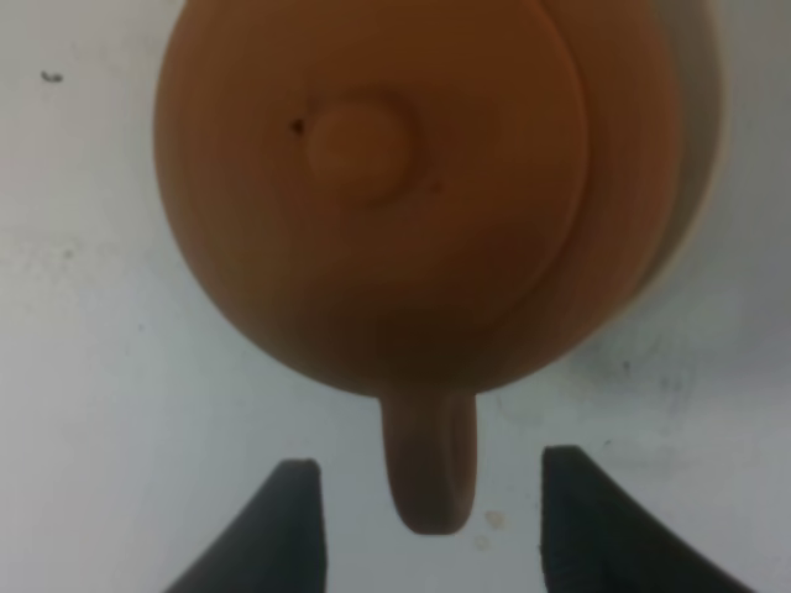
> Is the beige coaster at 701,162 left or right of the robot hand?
Right
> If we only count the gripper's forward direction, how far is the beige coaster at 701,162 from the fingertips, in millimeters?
Around 52 mm
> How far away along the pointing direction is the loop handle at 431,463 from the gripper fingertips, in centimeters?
Around 0.6 cm
